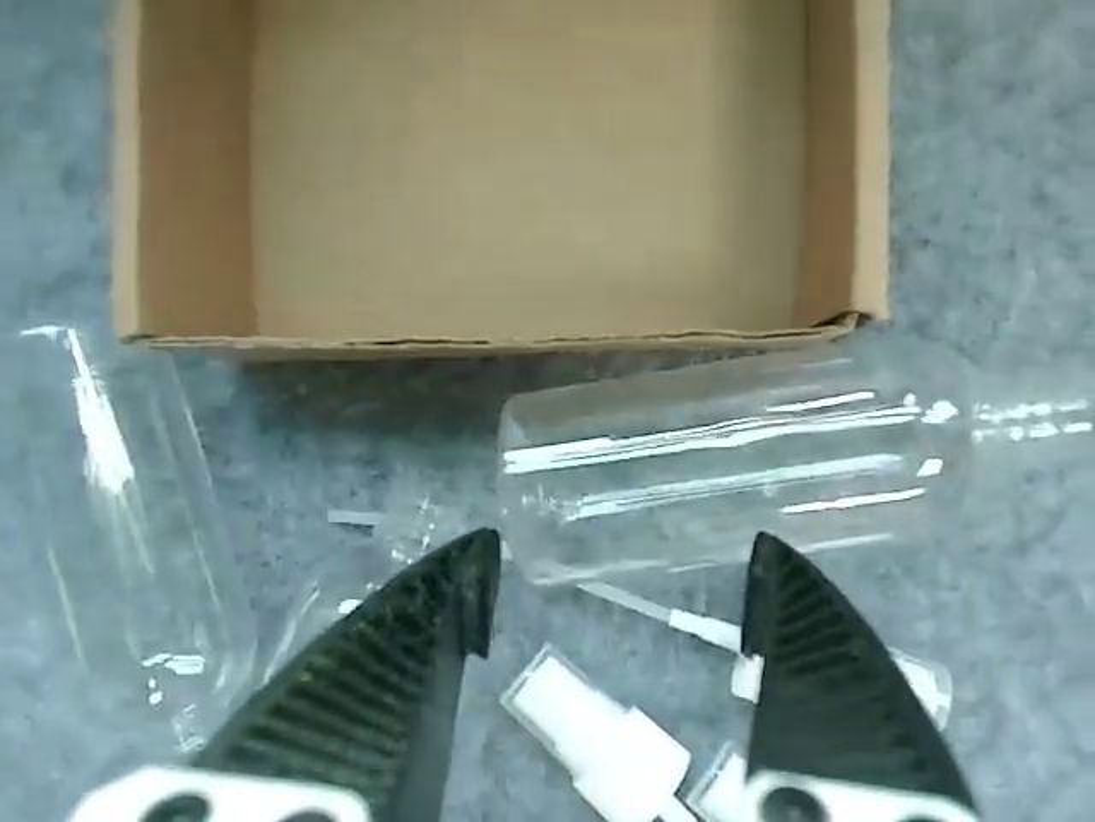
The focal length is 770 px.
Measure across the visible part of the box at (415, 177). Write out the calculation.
Real size ~ 15.7 cm
Edge pixels: (113, 177), (887, 177)
Size in pixels = 887 - 113 = 774 px
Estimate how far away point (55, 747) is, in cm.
21.5
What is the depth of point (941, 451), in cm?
17.4
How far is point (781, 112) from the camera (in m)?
0.182
